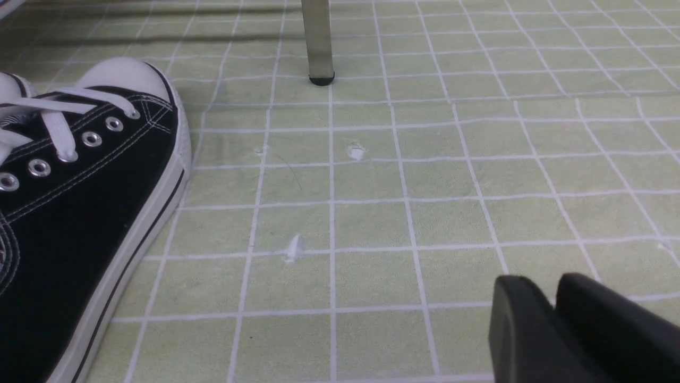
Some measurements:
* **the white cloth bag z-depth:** No white cloth bag visible.
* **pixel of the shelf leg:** (318,42)
